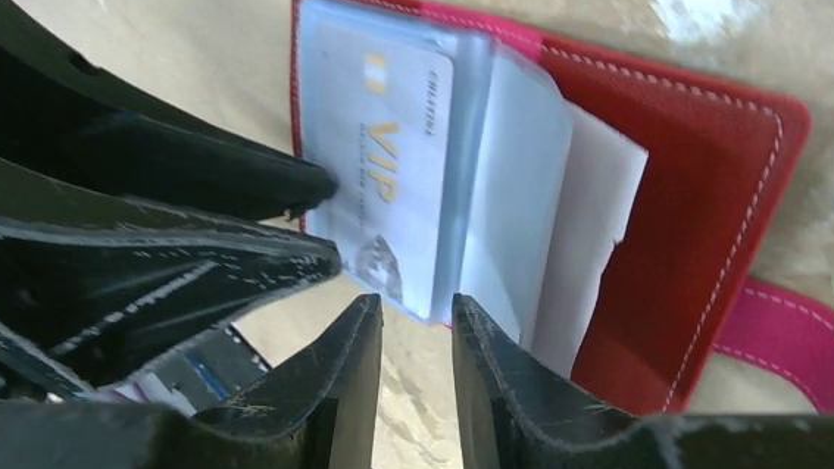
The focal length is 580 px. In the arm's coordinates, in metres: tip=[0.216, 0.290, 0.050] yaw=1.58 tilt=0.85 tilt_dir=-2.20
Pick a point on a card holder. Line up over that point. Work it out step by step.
Card holder: at (722, 140)
Spot straight below the gripper: (480, 269)
Error right in the picture ≈ 0.055 m
Error up in the picture ≈ 0.046 m
Picture right, in the arm's axes = (cos(yaw), sin(yaw)) = (cos(1.58), sin(1.58)) = (-0.009, 1.000)
Picture up, in the arm's axes = (-sin(yaw), cos(yaw)) = (-1.000, -0.009)
Move = error right × picture right + error up × picture up = 0.055 × (-0.009, 1.000) + 0.046 × (-1.000, -0.009) = (-0.046, 0.055) m
New position = tip + move = (0.216, 0.290) + (-0.046, 0.055) = (0.170, 0.345) m
Length of the move = √((-0.046)² + 0.055²) = 0.072 m
Lined up already (within 0.02 m)? 0.072 ≥ 0.02, so no
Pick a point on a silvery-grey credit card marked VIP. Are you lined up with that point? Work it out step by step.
Silvery-grey credit card marked VIP: at (439, 131)
Spot straight below the gripper: (480, 269)
Error right in the picture ≈ -0.013 m
Error up in the picture ≈ 0.039 m
Picture right, in the arm's axes = (cos(yaw), sin(yaw)) = (cos(1.58), sin(1.58)) = (-0.009, 1.000)
Picture up, in the arm's axes = (-sin(yaw), cos(yaw)) = (-1.000, -0.009)
Move = error right × picture right + error up × picture up = -0.013 × (-0.009, 1.000) + 0.039 × (-1.000, -0.009) = (-0.039, -0.013) m
New position = tip + move = (0.216, 0.290) + (-0.039, -0.013) = (0.177, 0.277) m
Length of the move = √((-0.039)² + (-0.013)²) = 0.041 m
Lined up (within 0.02 m)? 0.041 ≥ 0.02, so no
